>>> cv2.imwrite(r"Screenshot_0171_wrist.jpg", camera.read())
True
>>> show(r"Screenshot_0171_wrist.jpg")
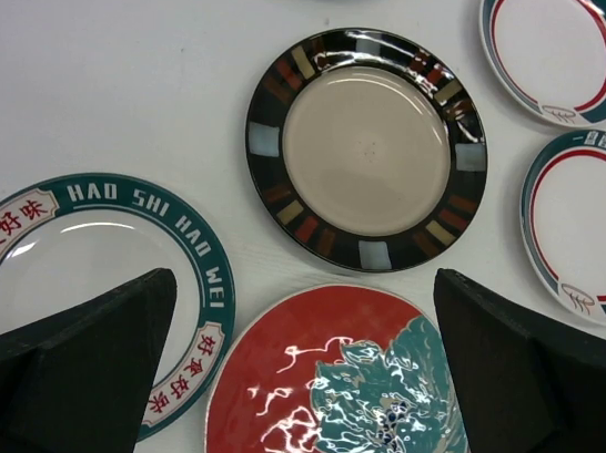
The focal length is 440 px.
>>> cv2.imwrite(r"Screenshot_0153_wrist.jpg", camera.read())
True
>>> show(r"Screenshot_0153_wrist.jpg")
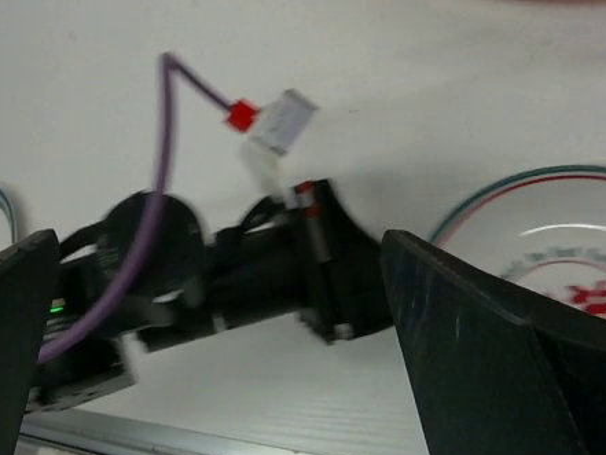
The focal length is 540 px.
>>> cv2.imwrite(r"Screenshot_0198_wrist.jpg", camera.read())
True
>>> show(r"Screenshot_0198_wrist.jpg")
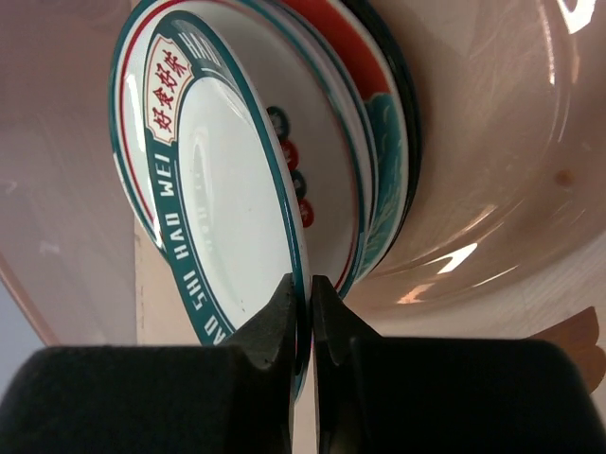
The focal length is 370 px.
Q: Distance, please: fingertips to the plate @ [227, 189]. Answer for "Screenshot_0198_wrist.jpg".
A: 2.9in
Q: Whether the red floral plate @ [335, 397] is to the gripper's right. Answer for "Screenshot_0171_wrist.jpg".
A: yes
